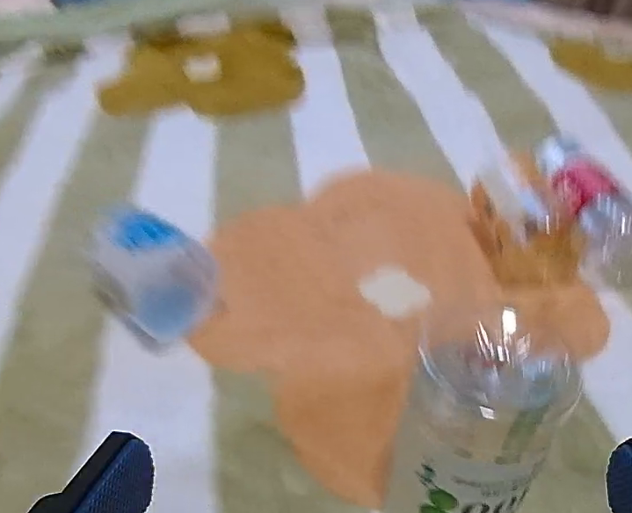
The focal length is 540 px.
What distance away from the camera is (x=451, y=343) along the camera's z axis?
0.578 feet

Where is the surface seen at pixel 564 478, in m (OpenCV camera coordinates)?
(0.119, 0.107, 0.226)

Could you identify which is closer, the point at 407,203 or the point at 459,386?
the point at 459,386

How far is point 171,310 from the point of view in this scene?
0.991 feet

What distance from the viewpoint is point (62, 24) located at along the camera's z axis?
2.092 feet

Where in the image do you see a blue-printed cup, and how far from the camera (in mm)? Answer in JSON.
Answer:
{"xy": [153, 275], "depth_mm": 287}

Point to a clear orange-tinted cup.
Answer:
[512,226]

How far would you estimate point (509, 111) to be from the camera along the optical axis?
1.766 feet

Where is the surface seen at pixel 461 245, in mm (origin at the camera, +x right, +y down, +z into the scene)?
(102, -8, 375)

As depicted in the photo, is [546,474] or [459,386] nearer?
[459,386]

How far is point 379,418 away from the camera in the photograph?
0.260 m

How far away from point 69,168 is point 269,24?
0.338m

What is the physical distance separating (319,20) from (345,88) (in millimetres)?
157

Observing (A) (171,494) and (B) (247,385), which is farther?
(B) (247,385)

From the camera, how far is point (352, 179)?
1.457 ft

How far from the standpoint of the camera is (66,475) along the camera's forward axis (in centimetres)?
22.6

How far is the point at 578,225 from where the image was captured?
1.122 feet

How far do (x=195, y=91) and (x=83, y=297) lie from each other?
0.994ft
